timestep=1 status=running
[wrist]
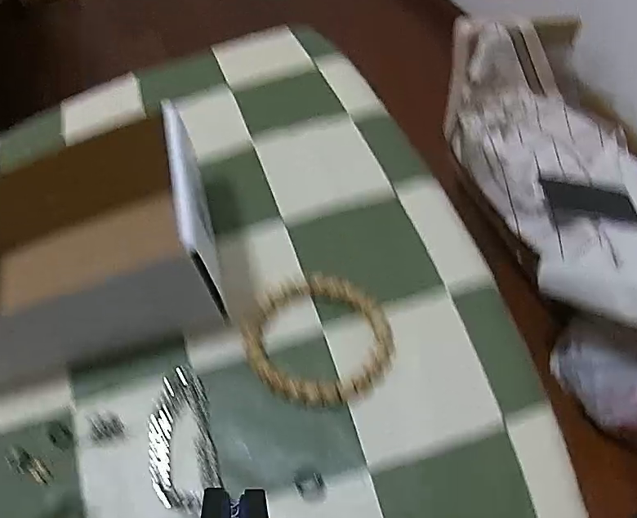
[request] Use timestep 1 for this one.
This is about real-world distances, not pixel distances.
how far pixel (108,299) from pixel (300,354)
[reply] It comes to 10.6 centimeters.
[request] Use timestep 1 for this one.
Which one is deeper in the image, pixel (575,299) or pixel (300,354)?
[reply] The more distant is pixel (575,299).
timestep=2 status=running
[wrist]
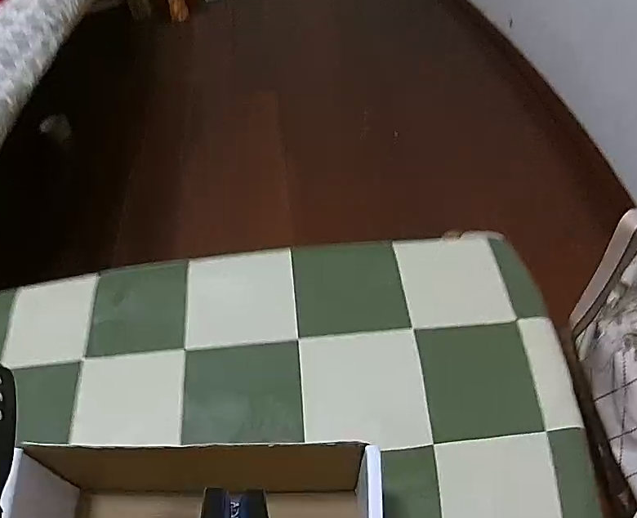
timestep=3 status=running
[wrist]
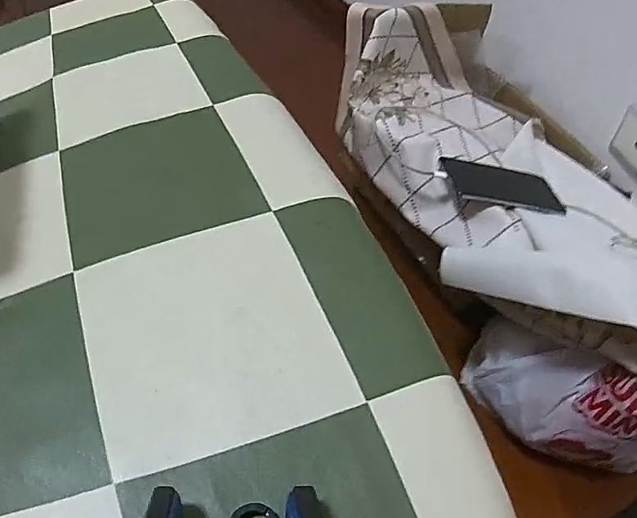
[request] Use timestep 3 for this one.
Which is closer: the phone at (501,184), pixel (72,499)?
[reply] It looks like pixel (72,499) is nearer.
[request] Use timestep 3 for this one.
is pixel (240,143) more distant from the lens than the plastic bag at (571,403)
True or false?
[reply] False
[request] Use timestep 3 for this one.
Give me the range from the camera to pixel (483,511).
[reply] Its depth is about 12.3 centimeters.
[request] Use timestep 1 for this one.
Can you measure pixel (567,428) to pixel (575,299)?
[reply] Just about 22.0 centimeters.
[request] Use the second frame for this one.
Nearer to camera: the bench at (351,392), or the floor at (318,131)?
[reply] The bench sits closer.
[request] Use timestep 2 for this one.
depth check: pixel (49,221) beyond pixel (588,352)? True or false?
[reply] True
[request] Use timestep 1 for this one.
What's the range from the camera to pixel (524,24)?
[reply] I'd say 67.8 centimeters.
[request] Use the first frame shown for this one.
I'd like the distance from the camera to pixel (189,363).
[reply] Around 27.2 centimeters.
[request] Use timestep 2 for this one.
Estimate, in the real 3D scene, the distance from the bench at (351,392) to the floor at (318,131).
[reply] Best guess: 102.0 centimeters.
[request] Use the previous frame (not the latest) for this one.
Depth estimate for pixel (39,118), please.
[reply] About 144.1 centimeters.
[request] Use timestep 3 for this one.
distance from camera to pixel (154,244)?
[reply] Roughly 17.6 centimeters from the viewpoint.
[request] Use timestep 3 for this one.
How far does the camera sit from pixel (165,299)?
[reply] Somewhere near 16.0 centimeters.
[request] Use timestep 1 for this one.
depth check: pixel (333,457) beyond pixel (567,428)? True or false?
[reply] False
